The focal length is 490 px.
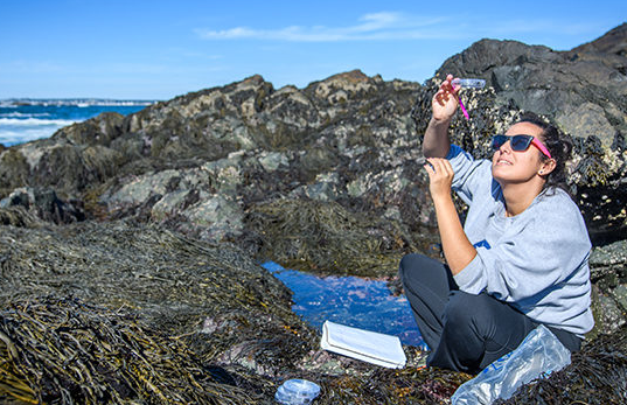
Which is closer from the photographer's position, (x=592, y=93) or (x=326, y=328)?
(x=326, y=328)

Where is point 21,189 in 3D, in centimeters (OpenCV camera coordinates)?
(-432, -19, 710)

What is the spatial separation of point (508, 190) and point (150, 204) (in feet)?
21.1

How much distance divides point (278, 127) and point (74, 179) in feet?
16.4

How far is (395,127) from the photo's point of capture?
33.8 feet

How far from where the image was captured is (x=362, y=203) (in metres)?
7.21

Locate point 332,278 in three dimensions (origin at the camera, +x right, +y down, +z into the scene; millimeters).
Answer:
(173, 717, 4698)

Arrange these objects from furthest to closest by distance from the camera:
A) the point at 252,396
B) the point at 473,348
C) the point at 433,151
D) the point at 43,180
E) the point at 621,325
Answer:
the point at 43,180
the point at 621,325
the point at 433,151
the point at 473,348
the point at 252,396

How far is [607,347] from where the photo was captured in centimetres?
223

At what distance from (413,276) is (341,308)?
152 centimetres

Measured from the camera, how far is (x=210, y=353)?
8.77 ft

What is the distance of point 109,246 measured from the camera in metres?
4.75

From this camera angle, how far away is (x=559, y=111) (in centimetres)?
368

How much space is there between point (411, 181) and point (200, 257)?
3609 millimetres

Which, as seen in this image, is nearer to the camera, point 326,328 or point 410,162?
point 326,328

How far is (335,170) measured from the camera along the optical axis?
27.5 ft

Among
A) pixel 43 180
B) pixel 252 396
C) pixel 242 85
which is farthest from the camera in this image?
pixel 242 85

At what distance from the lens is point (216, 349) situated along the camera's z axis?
8.82ft

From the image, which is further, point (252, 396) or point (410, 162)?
point (410, 162)

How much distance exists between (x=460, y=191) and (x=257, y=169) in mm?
6403

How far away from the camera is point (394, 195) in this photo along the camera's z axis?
23.2ft

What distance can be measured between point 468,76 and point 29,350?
420 cm

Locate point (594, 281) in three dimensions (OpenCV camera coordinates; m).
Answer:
(2.03, 0.57, 3.70)
